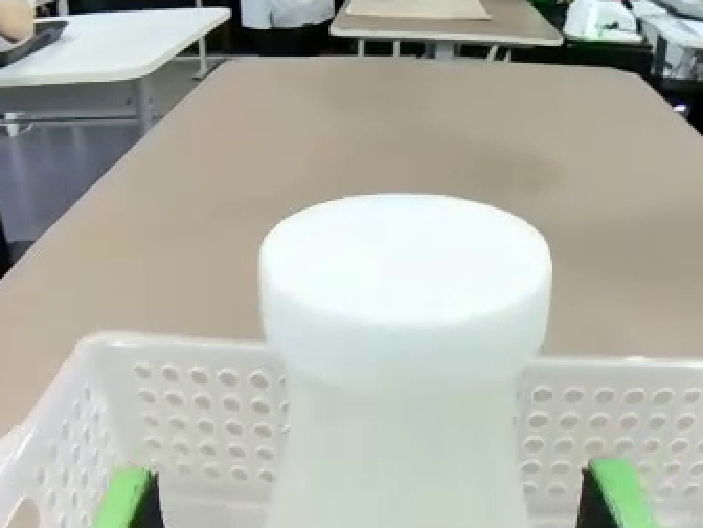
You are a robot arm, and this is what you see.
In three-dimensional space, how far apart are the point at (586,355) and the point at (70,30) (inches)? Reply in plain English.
The distance separating the point at (586,355) and the point at (70,30) is roughly 50.7 inches.

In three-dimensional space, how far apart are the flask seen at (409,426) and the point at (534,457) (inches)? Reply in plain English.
The distance separating the flask seen at (409,426) and the point at (534,457) is roughly 7.4 inches.

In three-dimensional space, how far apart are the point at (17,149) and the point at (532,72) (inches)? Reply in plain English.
The distance separating the point at (17,149) and the point at (532,72) is roughly 123.5 inches.

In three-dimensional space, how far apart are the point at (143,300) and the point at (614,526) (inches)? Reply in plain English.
The distance separating the point at (143,300) and the point at (614,526) is roughly 15.1 inches.

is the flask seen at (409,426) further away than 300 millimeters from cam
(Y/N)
N

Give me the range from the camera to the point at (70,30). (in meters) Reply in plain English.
Seen from the camera, the point at (70,30) lies at a depth of 1.370 meters.

